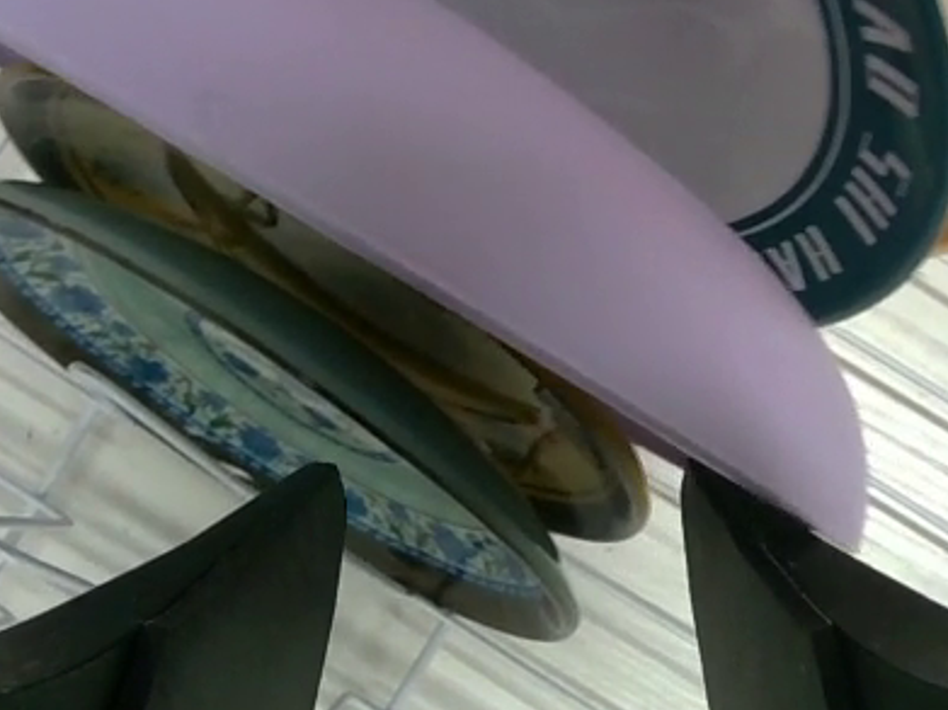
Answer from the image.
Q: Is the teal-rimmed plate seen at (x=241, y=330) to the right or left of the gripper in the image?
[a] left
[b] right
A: a
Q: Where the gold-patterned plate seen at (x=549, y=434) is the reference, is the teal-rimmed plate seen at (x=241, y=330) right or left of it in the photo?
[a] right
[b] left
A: b
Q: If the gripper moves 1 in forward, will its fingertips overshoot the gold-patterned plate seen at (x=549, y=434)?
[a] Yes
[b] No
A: a
